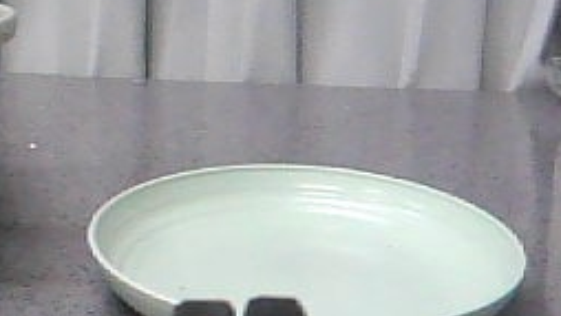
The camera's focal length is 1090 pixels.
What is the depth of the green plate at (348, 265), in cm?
51.0
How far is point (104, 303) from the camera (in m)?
0.488
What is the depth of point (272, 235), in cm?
55.2
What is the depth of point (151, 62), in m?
0.918
